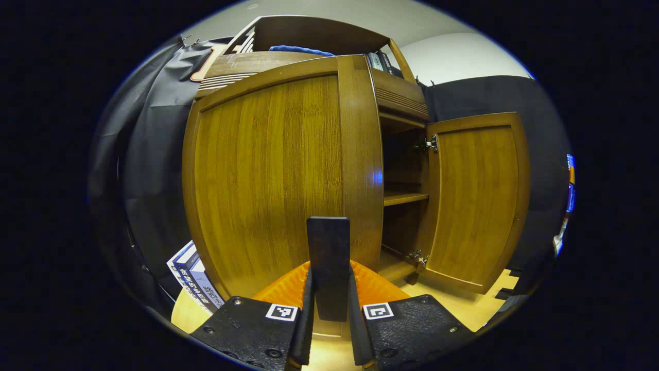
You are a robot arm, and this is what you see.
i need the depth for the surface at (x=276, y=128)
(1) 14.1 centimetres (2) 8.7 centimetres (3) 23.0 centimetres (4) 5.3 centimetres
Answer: (1) 14.1 centimetres
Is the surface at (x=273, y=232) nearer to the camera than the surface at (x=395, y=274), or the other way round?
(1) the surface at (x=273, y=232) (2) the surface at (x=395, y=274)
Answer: (1) the surface at (x=273, y=232)
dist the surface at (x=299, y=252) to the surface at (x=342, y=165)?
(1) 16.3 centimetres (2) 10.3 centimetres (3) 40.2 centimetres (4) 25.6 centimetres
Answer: (2) 10.3 centimetres
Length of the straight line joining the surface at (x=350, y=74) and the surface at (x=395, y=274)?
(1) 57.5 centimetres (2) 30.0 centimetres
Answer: (1) 57.5 centimetres
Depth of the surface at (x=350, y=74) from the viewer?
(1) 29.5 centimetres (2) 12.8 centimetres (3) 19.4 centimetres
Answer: (2) 12.8 centimetres
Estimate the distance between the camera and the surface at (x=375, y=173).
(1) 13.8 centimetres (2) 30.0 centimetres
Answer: (1) 13.8 centimetres
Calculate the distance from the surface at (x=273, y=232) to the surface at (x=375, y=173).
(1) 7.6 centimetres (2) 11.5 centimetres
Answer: (2) 11.5 centimetres
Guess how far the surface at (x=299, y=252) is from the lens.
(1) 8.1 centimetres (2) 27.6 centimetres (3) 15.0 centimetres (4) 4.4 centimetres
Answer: (3) 15.0 centimetres
